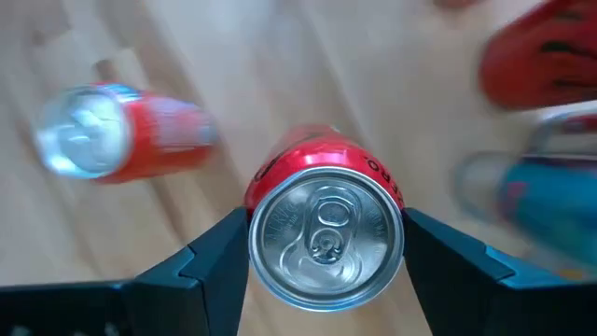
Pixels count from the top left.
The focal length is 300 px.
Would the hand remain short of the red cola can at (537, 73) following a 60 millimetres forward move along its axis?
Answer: Yes
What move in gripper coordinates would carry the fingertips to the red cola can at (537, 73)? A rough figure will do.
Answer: Right 126 millimetres, up 47 millimetres and forward 88 millimetres
